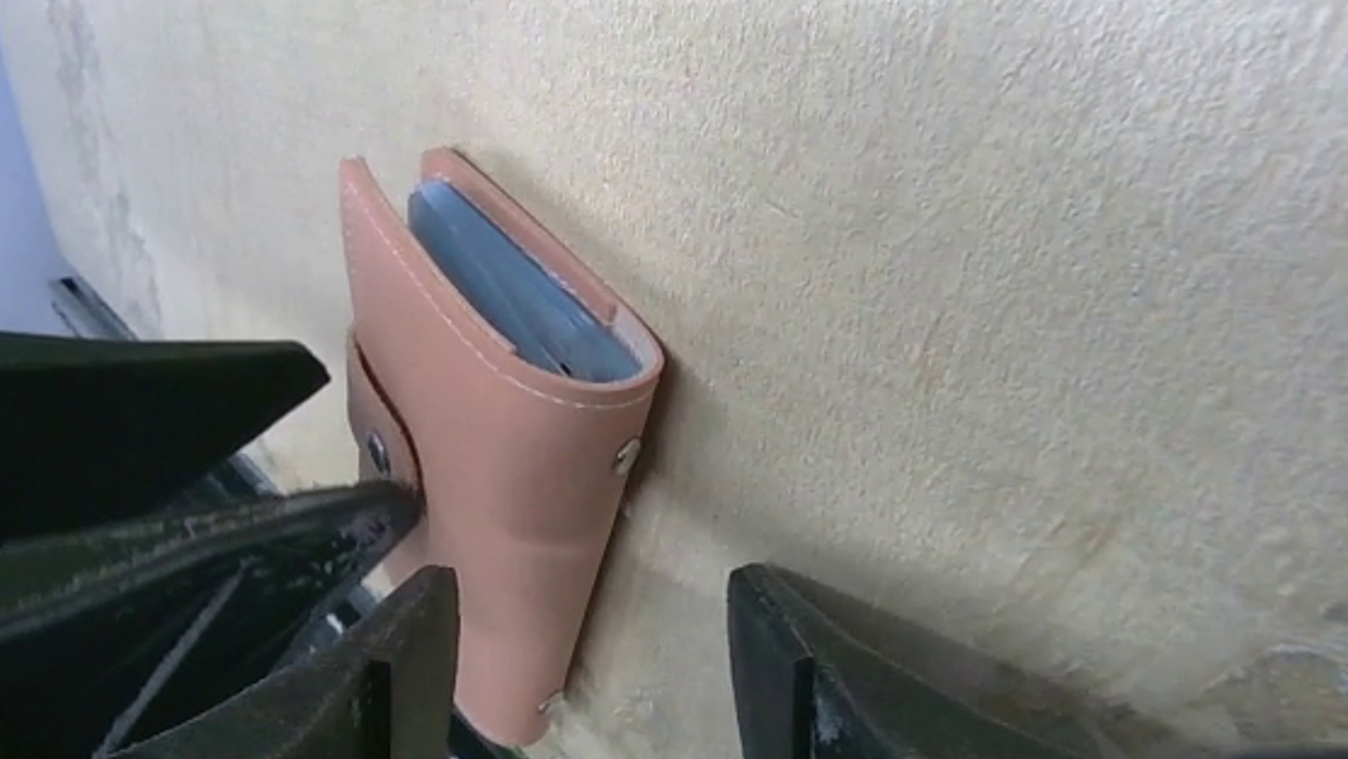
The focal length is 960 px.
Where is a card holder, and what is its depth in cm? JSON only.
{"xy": [500, 372], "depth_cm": 14.0}
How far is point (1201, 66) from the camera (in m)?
0.080
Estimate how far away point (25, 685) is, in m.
0.147
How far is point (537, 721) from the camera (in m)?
0.208
